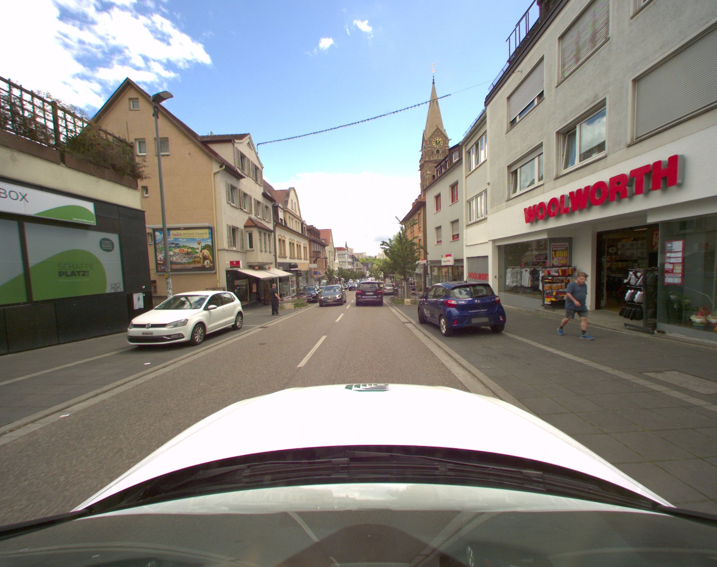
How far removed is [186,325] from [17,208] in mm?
4963

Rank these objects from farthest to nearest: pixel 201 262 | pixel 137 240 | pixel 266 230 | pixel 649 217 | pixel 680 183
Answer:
pixel 266 230, pixel 201 262, pixel 137 240, pixel 649 217, pixel 680 183

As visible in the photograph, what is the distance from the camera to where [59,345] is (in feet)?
24.7

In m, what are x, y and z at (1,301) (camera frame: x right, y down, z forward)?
(-8.71, 0.47, 6.45)

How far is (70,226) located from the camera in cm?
808

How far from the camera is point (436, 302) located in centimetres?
798

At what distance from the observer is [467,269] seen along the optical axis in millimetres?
17856

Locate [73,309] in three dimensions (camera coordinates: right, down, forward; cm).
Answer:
(-871, 81, 806)

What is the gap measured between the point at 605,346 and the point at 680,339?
1757 millimetres

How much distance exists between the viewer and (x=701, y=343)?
517cm

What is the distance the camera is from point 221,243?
17057 mm

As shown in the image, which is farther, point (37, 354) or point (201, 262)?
point (201, 262)

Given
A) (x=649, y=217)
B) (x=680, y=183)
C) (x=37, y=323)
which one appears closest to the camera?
(x=680, y=183)

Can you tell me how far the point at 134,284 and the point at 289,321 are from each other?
5909 millimetres

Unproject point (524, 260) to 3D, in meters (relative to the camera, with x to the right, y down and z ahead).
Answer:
(8.19, -1.09, 13.63)

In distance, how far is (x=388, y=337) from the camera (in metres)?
7.40

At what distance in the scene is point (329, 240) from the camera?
7765 cm

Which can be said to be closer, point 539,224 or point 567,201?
point 567,201

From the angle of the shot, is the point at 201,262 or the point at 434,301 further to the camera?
the point at 201,262

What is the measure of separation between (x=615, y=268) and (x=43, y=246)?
62.6 ft

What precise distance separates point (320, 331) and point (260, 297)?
15969mm

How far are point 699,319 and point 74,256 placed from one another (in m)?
16.0

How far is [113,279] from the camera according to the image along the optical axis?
9.35 meters
